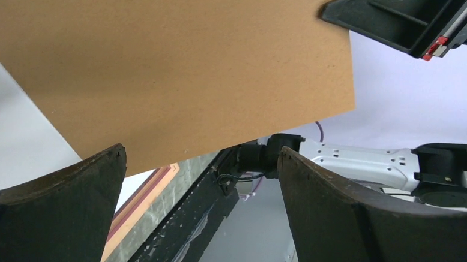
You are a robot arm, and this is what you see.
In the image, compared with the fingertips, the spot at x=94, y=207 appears lower.
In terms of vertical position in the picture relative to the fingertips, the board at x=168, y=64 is further up.
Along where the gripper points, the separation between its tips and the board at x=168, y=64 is 4 in.
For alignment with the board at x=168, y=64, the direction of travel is left.
